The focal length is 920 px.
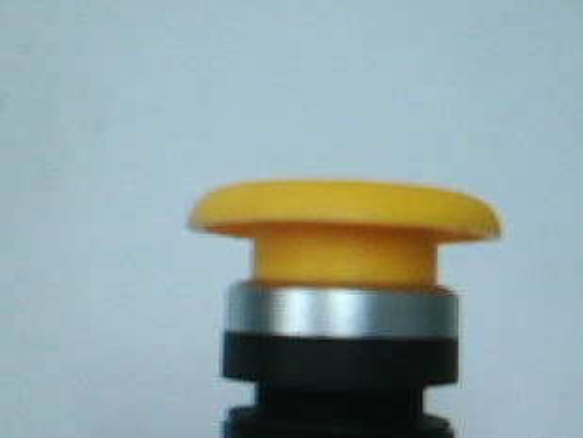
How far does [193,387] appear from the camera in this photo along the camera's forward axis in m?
0.190

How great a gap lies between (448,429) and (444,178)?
10.4cm

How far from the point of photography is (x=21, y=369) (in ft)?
0.627

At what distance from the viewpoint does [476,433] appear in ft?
0.622

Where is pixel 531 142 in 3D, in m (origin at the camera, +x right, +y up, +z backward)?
(0.053, 0.017, -0.204)

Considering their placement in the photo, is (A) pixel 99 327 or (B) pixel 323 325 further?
(A) pixel 99 327

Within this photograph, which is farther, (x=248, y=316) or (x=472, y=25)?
(x=472, y=25)

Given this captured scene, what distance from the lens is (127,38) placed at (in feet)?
0.682

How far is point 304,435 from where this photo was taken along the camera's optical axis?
9.9 centimetres

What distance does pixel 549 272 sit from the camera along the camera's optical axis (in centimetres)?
19.8

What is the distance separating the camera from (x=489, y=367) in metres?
0.193

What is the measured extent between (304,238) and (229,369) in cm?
1.8

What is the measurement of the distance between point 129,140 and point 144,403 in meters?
0.056

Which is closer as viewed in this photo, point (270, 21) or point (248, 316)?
point (248, 316)

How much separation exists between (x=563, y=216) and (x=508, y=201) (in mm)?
13

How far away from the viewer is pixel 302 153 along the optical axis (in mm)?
202

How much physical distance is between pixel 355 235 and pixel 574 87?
123 mm

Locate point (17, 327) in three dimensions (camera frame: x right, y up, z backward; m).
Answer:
(-0.055, -0.022, -0.193)

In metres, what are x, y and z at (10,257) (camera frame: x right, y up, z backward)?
(-0.058, -0.008, -0.196)

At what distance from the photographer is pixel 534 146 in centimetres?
20.4
